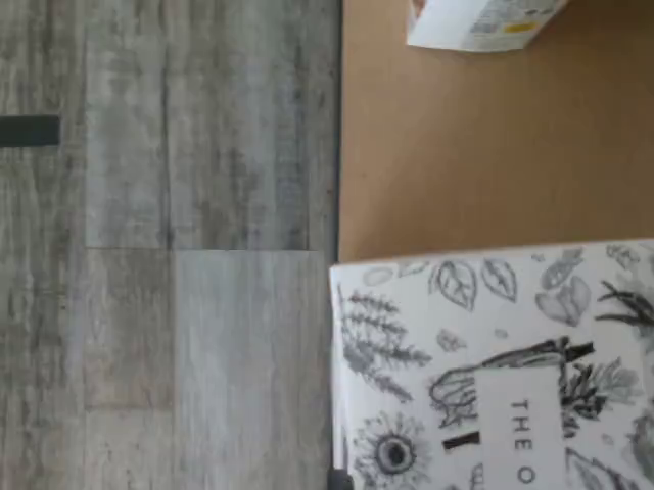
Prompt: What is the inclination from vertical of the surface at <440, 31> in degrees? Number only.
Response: 1

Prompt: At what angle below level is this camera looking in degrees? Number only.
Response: 89

